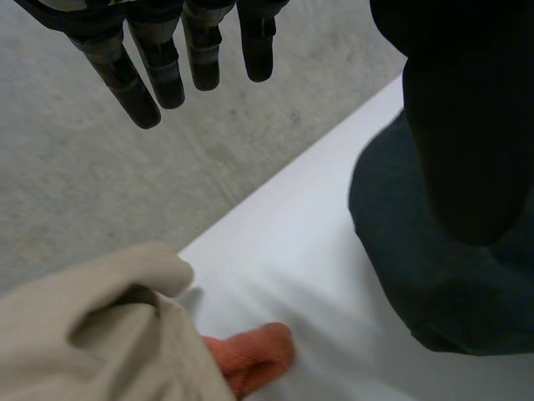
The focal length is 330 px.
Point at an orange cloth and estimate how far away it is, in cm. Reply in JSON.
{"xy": [254, 355], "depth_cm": 23.8}
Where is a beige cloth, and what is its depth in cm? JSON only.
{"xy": [93, 335], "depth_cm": 21.0}
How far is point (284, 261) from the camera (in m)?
0.367
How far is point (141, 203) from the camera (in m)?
0.573
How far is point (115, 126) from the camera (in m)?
0.541
